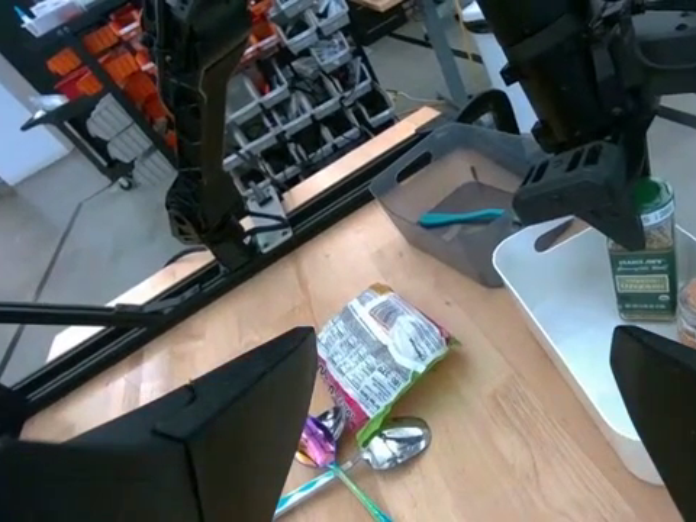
Q: Because of the green-lidded spice jar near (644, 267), which side of the frame is the risky lane, right or left? Return JSON.
A: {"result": "right"}
Q: Using clock directions with 12 straight ahead, is the green-lidded spice jar nearer 9 o'clock or 3 o'clock for someone behind the camera facing the same way? Return JSON.
A: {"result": "3 o'clock"}
